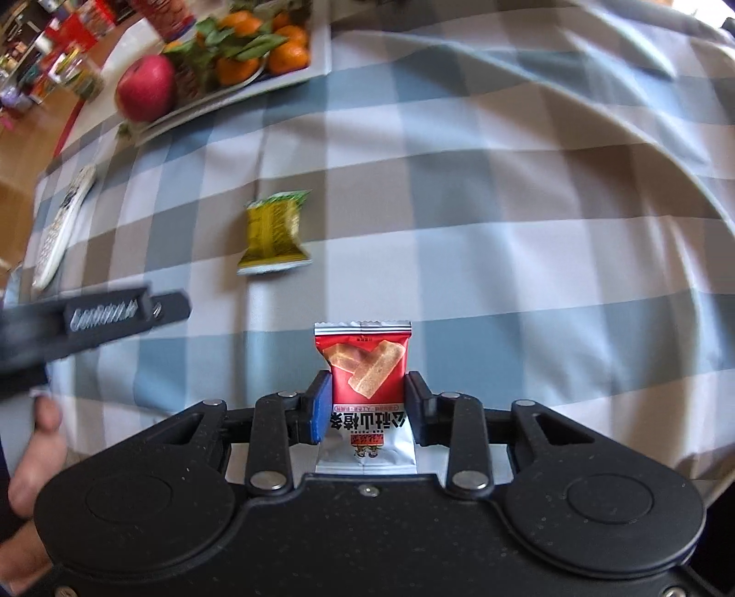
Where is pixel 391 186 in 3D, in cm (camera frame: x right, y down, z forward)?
(1.5, -8.8, 25.1)

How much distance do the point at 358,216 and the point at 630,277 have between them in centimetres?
21.3

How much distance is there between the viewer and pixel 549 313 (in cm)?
21.0

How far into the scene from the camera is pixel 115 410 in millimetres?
257

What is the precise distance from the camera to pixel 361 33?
29.1 centimetres

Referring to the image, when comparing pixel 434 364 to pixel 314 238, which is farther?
pixel 314 238

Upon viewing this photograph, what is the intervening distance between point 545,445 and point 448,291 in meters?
0.167

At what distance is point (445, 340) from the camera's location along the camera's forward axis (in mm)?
220

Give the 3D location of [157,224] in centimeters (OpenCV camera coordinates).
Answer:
(-21.7, -7.7, 29.2)

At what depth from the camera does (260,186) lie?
0.886ft

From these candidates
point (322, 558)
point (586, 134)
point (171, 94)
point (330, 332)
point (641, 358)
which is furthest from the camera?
point (171, 94)

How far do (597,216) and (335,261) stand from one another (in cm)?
20.5

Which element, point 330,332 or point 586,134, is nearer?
point 330,332

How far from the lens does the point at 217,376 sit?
24.4cm

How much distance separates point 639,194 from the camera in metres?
0.207

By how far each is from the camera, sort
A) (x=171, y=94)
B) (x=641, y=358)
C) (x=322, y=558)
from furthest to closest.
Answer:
(x=171, y=94) > (x=641, y=358) > (x=322, y=558)

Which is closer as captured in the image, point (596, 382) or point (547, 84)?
point (596, 382)

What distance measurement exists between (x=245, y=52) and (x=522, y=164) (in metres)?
0.268

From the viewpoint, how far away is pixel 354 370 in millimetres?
143

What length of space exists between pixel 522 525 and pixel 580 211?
245mm

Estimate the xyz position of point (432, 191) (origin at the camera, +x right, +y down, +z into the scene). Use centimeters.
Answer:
(4.5, -8.2, 24.4)

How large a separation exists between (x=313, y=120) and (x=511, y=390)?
27.5 cm

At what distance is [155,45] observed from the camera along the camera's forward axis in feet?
1.380
